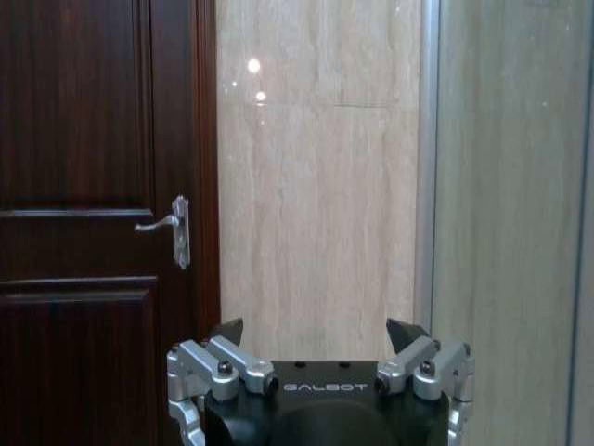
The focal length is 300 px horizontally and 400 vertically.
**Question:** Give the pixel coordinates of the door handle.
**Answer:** (174,222)

